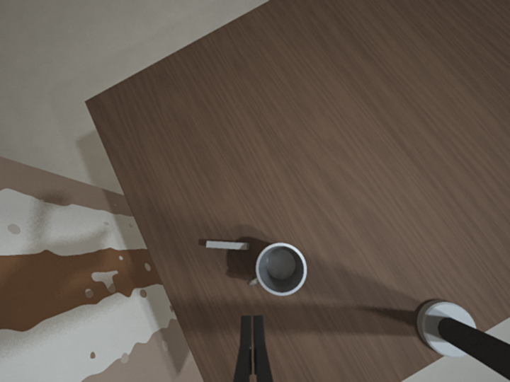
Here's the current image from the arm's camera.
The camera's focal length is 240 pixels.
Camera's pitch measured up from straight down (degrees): 13
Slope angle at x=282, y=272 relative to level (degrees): 0
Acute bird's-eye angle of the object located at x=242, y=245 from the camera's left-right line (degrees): 3
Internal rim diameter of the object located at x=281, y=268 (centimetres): 7.4
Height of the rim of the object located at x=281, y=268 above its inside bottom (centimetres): 9.7
